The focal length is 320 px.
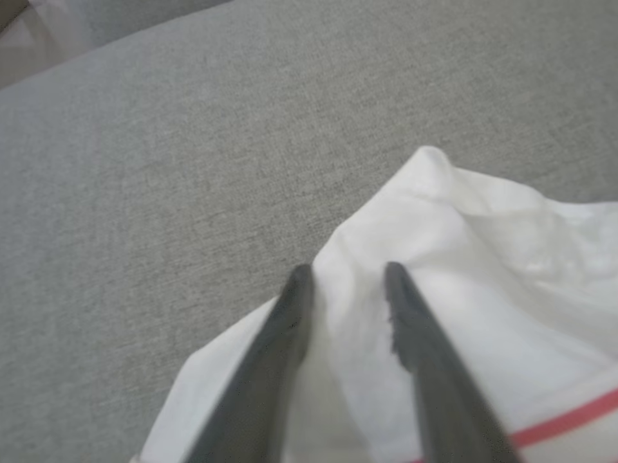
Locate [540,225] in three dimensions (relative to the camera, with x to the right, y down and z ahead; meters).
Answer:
(0.073, -0.002, 0.091)

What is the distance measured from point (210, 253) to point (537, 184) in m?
0.112

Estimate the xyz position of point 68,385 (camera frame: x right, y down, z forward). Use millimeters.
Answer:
(-78, 50, 106)

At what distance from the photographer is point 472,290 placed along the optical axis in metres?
0.086

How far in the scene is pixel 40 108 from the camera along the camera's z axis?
0.511 ft

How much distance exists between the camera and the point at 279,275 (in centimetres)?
10.3

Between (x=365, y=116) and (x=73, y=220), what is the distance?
11.7 cm

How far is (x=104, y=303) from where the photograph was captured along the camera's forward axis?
11.3 cm

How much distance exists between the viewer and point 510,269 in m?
0.089

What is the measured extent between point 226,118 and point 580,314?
0.456 ft

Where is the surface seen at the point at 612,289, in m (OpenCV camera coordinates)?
(0.090, 0.017, 0.080)

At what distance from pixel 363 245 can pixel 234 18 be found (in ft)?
0.416

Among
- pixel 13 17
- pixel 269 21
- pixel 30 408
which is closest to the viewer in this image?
pixel 30 408

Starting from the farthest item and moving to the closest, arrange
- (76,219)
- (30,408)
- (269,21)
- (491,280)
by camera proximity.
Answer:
1. (269,21)
2. (76,219)
3. (30,408)
4. (491,280)

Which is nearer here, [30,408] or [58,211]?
[30,408]

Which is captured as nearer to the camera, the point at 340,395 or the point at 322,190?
the point at 340,395

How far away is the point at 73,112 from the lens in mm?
150

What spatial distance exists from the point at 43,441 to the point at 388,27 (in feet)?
0.645

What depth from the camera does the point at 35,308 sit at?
118mm

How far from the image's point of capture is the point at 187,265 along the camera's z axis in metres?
0.111

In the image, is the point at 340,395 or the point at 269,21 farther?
the point at 269,21

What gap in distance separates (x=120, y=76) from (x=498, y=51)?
163mm

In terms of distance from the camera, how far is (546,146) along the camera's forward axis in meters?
0.099
